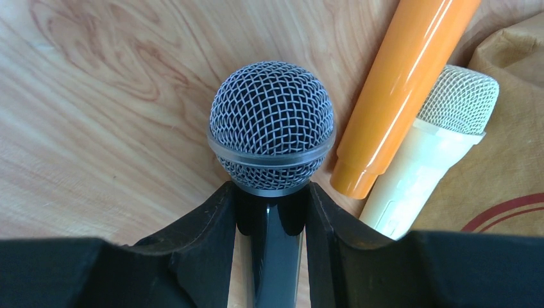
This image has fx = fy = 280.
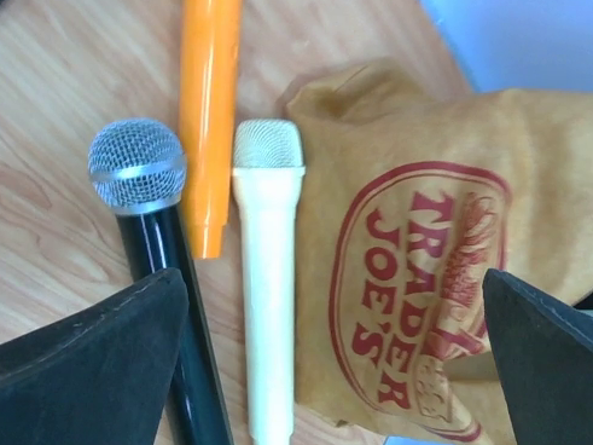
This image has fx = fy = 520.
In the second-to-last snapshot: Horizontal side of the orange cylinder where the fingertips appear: left
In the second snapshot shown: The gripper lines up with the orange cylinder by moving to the left.
